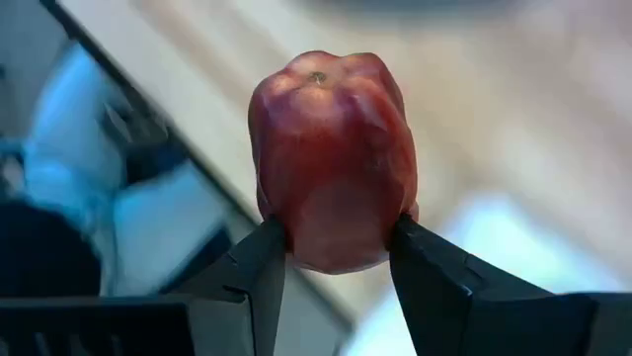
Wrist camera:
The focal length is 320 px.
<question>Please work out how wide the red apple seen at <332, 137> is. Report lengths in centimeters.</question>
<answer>5 centimeters</answer>
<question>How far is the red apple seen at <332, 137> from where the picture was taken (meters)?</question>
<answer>0.09 meters</answer>
